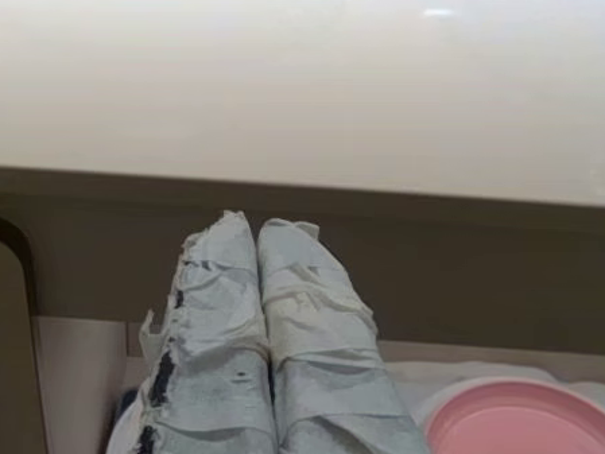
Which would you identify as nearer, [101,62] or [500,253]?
[500,253]

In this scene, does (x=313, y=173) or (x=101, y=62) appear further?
(x=101, y=62)

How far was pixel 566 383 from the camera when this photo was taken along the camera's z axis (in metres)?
0.923

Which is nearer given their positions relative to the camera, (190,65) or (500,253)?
(500,253)

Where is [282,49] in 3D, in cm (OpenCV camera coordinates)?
(-1.4, -10.3, 52.7)

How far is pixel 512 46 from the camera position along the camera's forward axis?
558mm

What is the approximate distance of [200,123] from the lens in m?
0.452

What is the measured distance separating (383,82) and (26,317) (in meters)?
0.234

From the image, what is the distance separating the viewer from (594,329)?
482 millimetres

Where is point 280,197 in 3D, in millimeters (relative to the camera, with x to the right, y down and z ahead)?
(-12, -13, 419)

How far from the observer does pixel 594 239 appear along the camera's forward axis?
0.443 meters

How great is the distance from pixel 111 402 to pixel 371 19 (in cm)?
44.8

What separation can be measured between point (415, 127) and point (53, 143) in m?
0.185

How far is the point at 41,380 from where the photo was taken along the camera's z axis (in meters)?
0.492

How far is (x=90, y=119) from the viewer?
1.453 ft

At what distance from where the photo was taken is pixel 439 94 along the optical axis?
1.640 feet

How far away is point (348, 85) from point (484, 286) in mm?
133

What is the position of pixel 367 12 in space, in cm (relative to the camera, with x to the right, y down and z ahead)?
(3.8, -13.3, 57.5)

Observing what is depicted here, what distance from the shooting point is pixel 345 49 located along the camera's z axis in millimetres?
535

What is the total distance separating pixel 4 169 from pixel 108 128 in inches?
2.31

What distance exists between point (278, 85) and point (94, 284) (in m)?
0.148
